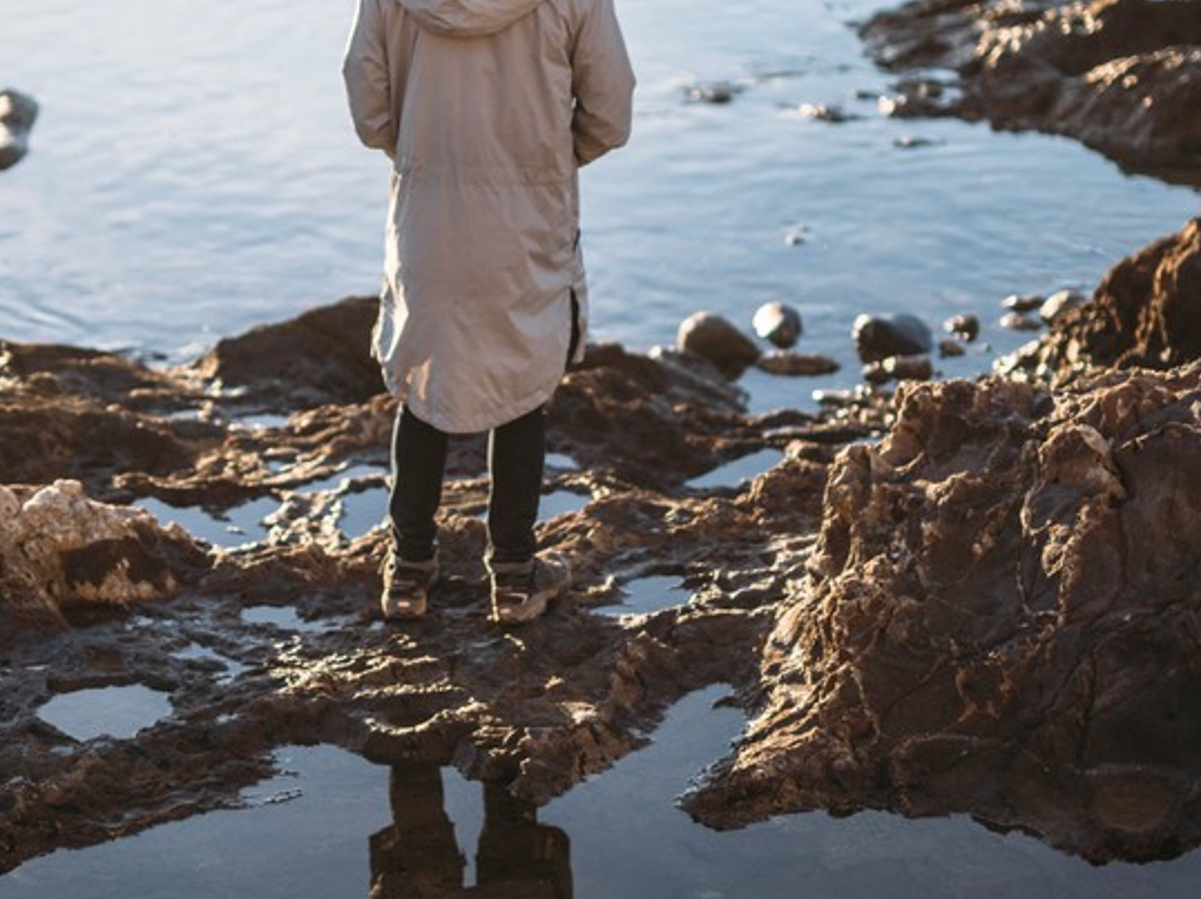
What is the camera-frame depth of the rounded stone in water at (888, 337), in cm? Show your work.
Edges: (853, 344), (930, 331)
Actual span parallel to the image plane ≈ 25.3 cm
Span in pixels = √((930 − 853)² + (344 − 331)²) = 78 px
Focal length ≈ 2520 px
Distance from the camera = focal length × actual span / span in pixels = 2520 × 25.3 / 78 = 817.4 cm
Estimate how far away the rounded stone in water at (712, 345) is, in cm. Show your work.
Edges: (680, 324), (756, 363)
Actual span parallel to the image plane ≈ 27.7 cm
Span in pixels = √((756 − 680)² + (363 − 324)²) = 85 px
Distance from the camera = focal length × actual span / span in pixels = 2520 × 27.7 / 85 = 821.2 cm
